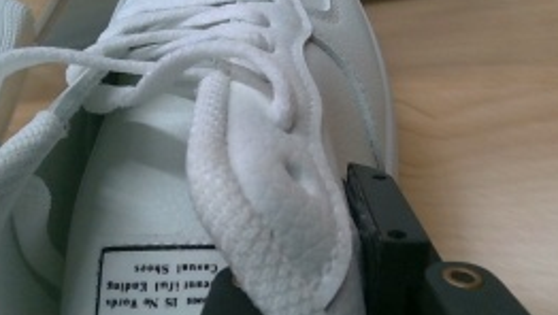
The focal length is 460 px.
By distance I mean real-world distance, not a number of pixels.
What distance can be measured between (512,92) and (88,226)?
0.169 metres

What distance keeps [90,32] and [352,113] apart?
1.245 feet

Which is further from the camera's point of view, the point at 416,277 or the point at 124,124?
the point at 124,124

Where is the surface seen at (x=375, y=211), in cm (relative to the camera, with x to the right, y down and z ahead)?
(1.8, 1.0, 8.5)

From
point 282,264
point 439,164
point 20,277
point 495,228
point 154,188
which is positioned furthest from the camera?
point 439,164

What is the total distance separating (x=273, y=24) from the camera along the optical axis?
5.19 inches

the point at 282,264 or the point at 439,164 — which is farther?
the point at 439,164

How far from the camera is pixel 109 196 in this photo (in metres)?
0.124

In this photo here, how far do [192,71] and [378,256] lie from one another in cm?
7.2

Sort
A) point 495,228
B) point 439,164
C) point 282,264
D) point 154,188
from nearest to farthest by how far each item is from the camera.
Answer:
1. point 282,264
2. point 154,188
3. point 495,228
4. point 439,164

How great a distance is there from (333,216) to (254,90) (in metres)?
0.033

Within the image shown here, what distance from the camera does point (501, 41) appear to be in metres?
0.206

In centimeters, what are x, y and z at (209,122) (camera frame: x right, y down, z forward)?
(-1.3, -0.6, 8.6)

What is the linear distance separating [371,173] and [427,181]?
0.099 meters

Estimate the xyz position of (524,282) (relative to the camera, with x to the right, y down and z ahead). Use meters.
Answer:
(0.085, 0.043, 0.156)

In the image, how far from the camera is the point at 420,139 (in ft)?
0.668

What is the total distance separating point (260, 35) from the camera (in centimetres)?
12.4

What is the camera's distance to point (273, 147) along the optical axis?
0.084m

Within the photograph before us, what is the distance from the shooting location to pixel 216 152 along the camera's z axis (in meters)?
0.080

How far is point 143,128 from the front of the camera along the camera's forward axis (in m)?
0.130

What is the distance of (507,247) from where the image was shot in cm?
16.4

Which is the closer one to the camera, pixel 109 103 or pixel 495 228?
pixel 109 103
